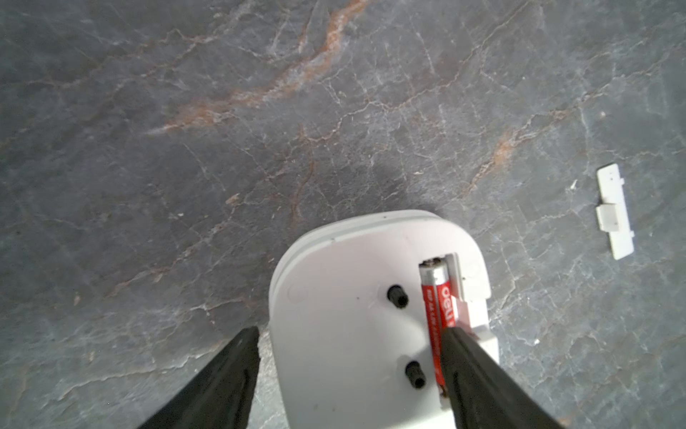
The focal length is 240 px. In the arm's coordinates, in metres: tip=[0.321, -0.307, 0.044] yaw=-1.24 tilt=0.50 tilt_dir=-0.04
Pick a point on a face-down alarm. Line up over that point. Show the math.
Face-down alarm: at (341, 296)
Spot straight below the gripper: (346, 343)
Error right in the picture ≈ -0.003 m
Error up in the picture ≈ 0.020 m
Picture right, in the arm's axes = (cos(yaw), sin(yaw)) = (cos(-1.24), sin(-1.24)) = (0.325, -0.946)
Picture up, in the arm's axes = (-sin(yaw), cos(yaw)) = (0.946, 0.325)
Move = error right · picture right + error up · picture up = -0.003 · (0.325, -0.946) + 0.020 · (0.946, 0.325) = (0.018, 0.009) m
Goal = tip + move = (0.321, -0.307) + (0.018, 0.009) = (0.339, -0.298) m
Distance to move = √(0.018² + 0.009²) = 0.02012 m
Lined up before the move (within 0.02 m)? 0.02012 ≥ 0.02, so no
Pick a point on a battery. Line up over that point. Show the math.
Battery: at (436, 308)
Spot straight below the gripper: (346, 343)
Error right in the picture ≈ 0.034 m
Error up in the picture ≈ 0.014 m
Picture right, in the arm's axes = (cos(yaw), sin(yaw)) = (cos(-1.24), sin(-1.24)) = (0.325, -0.946)
Picture up, in the arm's axes = (-sin(yaw), cos(yaw)) = (0.946, 0.325)
Move = error right · picture right + error up · picture up = 0.034 · (0.325, -0.946) + 0.014 · (0.946, 0.325) = (0.024, -0.028) m
Goal = tip + move = (0.321, -0.307) + (0.024, -0.028) = (0.345, -0.335) m
Distance to move = √(0.024² + (-0.028)²) = 0.037 m
Lined up before the move (within 0.02 m)? 0.037 ≥ 0.02, so no
